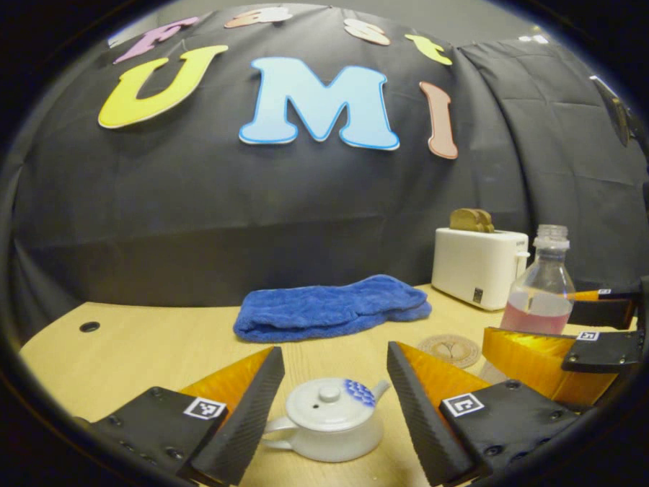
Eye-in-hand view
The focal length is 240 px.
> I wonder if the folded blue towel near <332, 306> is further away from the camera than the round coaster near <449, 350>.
Yes.
